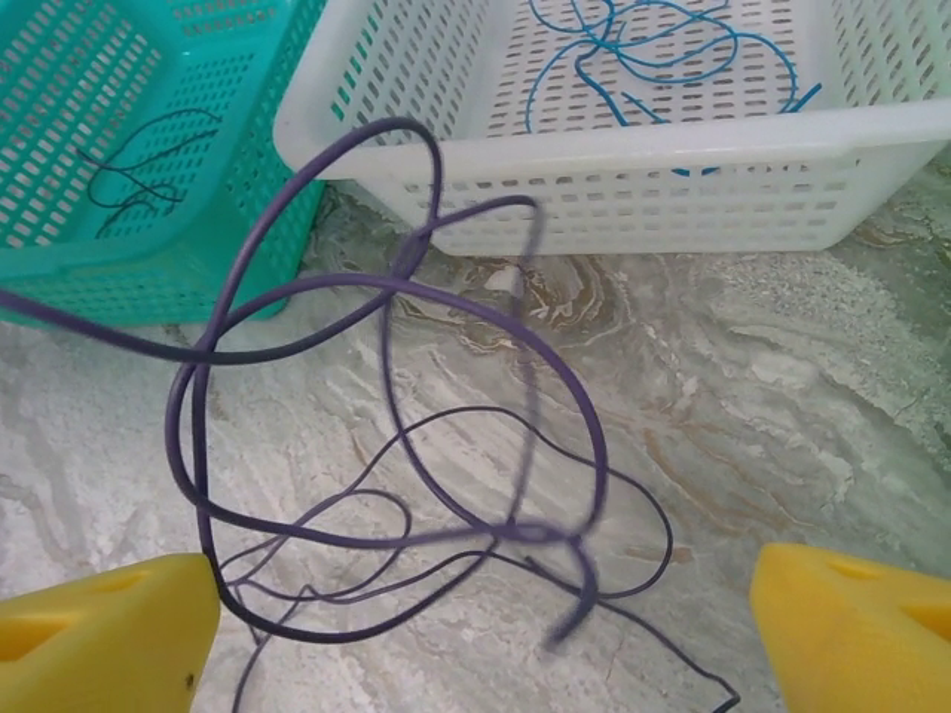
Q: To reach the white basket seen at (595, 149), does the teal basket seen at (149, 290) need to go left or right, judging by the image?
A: Right.
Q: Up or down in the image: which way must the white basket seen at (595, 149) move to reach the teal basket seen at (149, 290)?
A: Down.
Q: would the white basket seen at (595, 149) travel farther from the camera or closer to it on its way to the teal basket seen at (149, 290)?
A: Farther.
